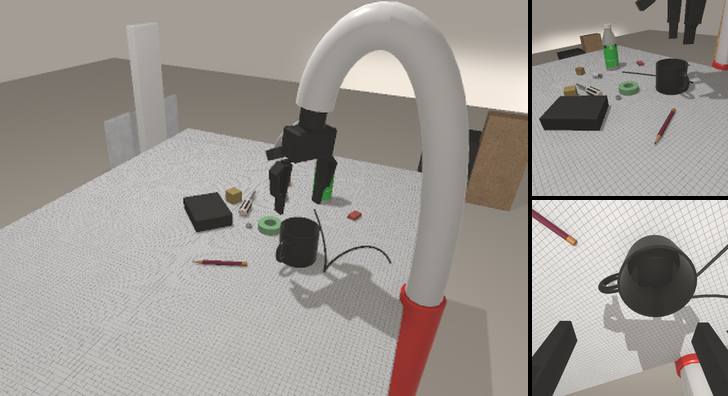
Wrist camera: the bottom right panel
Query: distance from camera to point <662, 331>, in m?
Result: It's roughly 0.300 m from the lens.
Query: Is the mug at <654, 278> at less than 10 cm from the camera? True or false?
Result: False.
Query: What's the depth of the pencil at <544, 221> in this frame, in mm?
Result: About 202 mm.
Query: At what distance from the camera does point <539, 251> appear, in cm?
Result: It's roughly 23.6 cm from the lens.
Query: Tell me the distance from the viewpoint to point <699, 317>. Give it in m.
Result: Around 0.272 m.
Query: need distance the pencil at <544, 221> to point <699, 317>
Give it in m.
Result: Roughly 0.307 m in a straight line.
